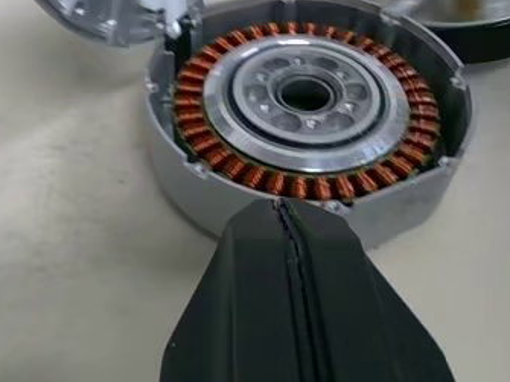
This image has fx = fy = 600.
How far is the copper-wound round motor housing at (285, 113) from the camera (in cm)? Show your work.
Physical span ≈ 9.0 cm
Endpoints: (147, 103), (469, 128)
Apparent span = √((469 − 147)² + (128 − 103)²) = 323 px
Depth = focal length × physical span / apparent span = 600 × 9.0 / 323 = 16.7 cm
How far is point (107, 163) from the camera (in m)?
0.185
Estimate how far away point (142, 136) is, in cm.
19.3
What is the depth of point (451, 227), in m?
0.170
